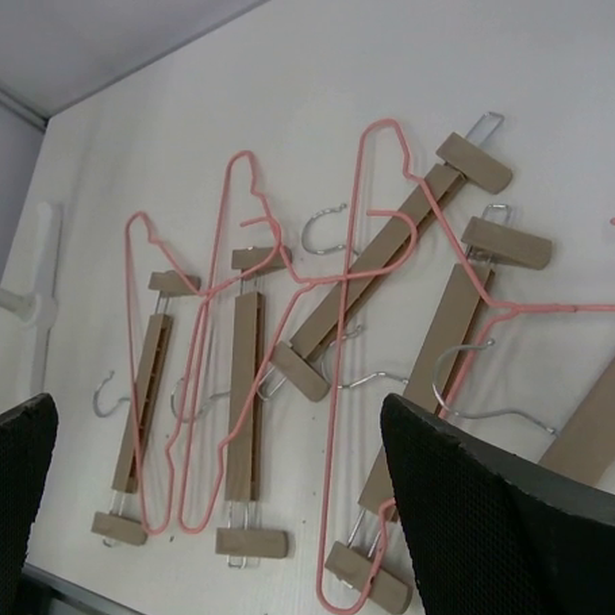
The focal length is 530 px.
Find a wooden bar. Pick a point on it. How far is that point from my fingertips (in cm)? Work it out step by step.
Where the fingertips would meet: pixel (216, 401), depth ≈ 14.9 cm
Wooden bar: pixel (153, 357), depth ≈ 55.3 cm
Forward = object depth - fingertip depth = 55.3 - 14.9 = 40.4 cm
Right of the fingertips ≈ -7.6 cm
Down from the fingertips ≈ 0.9 cm
Total distance = √(forward² + right² + down²) = √(40.4² + (-7.6)² + 0.9²) = 41.1 cm
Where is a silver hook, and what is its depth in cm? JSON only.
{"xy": [489, 343], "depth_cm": 34.8}
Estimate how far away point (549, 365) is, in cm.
33.6
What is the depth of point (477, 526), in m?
0.091
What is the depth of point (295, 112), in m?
0.558
